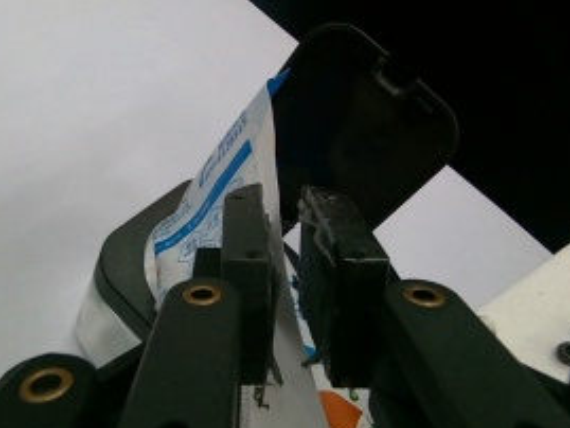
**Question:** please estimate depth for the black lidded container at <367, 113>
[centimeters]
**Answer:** Roughly 18.6 centimeters.

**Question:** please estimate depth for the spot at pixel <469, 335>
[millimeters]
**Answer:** It's roughly 68 millimeters from the lens.

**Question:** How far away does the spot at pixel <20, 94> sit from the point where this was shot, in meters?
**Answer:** That's 0.278 meters.

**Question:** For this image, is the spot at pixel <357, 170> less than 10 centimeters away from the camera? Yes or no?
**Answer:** no

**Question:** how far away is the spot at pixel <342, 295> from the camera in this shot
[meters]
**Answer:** Close to 0.082 meters.

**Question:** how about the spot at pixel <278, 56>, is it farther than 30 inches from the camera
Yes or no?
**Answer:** no

